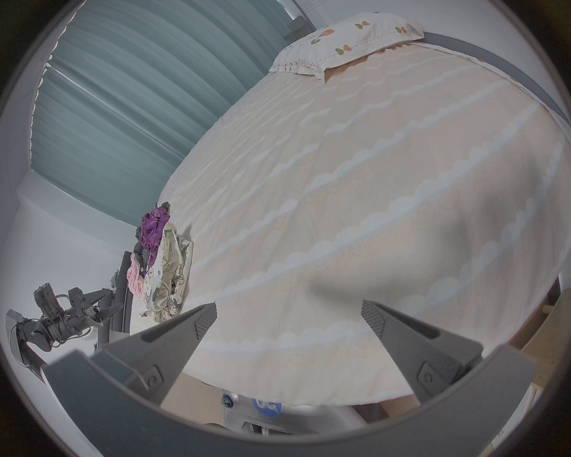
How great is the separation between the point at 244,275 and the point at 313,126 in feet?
0.86

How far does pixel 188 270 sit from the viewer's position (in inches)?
11.91

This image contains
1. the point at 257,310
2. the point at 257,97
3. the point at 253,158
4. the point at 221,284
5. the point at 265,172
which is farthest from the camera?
the point at 257,97

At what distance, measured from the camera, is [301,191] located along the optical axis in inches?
7.68

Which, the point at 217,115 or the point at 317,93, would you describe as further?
the point at 217,115

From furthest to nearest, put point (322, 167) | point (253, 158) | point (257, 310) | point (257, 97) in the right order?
point (257, 97) > point (253, 158) > point (322, 167) > point (257, 310)

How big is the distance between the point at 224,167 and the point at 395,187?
15.83 inches

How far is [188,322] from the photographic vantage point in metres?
0.06

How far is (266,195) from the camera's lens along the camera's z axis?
23.7 cm

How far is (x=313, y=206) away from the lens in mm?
175

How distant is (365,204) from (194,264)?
336 mm

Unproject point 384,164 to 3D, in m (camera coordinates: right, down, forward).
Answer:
(0.105, -0.069, 0.139)

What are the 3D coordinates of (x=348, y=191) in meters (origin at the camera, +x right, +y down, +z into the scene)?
(0.068, -0.040, 0.154)

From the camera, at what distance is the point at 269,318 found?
0.502 ft

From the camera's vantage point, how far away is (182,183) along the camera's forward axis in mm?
710

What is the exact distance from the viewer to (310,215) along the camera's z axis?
17.3 cm

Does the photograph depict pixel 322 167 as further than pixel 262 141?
No

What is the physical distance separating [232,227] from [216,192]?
14.5 cm

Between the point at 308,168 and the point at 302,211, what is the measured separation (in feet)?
0.22

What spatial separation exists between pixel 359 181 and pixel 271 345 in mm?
197

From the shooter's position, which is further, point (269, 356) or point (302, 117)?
point (302, 117)

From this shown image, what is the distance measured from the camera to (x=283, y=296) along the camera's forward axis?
0.15 m

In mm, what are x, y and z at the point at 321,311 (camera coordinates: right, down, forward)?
(32, 74, 127)
